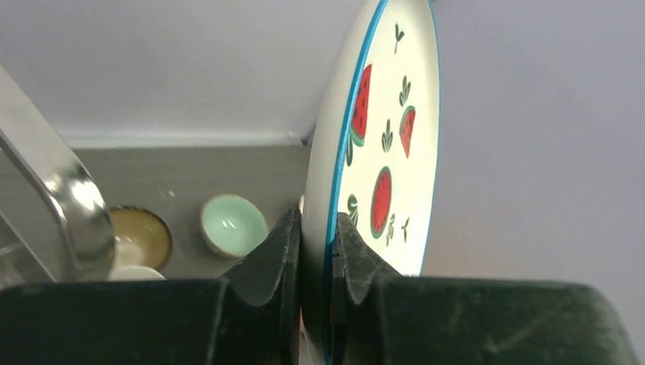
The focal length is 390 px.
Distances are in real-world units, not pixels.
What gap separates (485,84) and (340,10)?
0.30 meters

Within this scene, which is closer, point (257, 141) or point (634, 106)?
point (634, 106)

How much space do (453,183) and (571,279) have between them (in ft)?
0.82

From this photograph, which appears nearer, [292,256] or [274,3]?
[292,256]

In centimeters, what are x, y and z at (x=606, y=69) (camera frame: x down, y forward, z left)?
(-17.1, 57.5, -42.7)

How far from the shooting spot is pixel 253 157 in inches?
33.90

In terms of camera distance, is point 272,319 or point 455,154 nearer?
point 272,319

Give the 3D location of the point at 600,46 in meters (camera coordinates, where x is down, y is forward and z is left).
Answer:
(-0.205, 0.578, -0.421)

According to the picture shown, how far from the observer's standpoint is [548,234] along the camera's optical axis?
2.120 feet

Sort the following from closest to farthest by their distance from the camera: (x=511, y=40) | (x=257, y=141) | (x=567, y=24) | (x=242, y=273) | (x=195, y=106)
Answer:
(x=242, y=273)
(x=567, y=24)
(x=511, y=40)
(x=195, y=106)
(x=257, y=141)

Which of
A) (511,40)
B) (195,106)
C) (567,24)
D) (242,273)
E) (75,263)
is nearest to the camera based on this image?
(242,273)

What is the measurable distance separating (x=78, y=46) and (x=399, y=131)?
51.3 cm

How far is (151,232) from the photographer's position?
557 mm

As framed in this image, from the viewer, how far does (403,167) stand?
253 mm

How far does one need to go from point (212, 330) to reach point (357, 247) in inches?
2.88

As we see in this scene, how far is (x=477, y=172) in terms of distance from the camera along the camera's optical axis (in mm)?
723

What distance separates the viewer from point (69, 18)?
0.49 m

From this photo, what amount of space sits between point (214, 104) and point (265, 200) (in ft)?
0.72

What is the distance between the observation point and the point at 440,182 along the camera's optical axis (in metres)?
0.78

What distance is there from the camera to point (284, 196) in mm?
842

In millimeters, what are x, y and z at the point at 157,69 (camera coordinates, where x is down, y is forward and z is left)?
(-185, 624, 269)

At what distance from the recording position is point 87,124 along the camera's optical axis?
643 millimetres

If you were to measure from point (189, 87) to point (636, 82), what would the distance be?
0.70 metres
